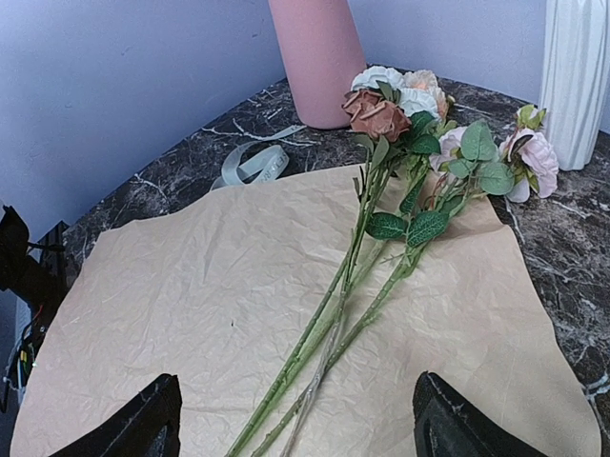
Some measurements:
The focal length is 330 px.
axial distance tip to the paper wrap seen at [202, 294]: 199 mm
the paper wrap seen at [202, 294] left-right offset: 98 mm to the left
the vase seen at [322, 56] left-right relation to gripper: Right
gripper advance to level with the vase seen at [322, 56]: 377 mm
